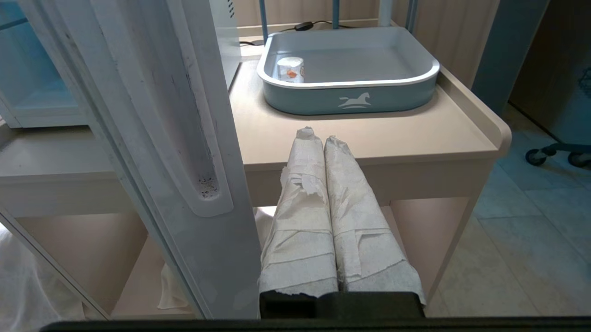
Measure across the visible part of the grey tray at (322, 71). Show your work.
Real size ≈ 33.1 cm
Edge pixels: (258, 74), (439, 66)
Apparent size = √((439 - 258)² + (74 - 66)²) = 181 px
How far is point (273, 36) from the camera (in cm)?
75.7
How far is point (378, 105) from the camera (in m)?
0.53
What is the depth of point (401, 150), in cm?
45.4
